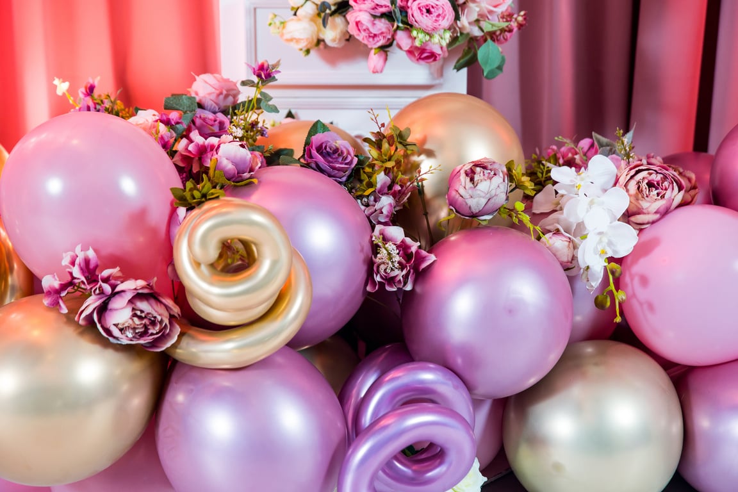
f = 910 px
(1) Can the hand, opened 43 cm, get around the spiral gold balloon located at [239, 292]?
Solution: Yes
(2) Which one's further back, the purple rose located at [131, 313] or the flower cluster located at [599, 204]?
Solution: The flower cluster
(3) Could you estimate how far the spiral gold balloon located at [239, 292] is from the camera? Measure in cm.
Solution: 103.2 cm
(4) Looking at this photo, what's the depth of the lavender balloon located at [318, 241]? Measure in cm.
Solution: 117.0 cm
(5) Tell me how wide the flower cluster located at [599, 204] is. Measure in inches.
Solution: 9.0 in
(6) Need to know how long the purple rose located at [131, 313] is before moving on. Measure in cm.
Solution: 11.3 cm
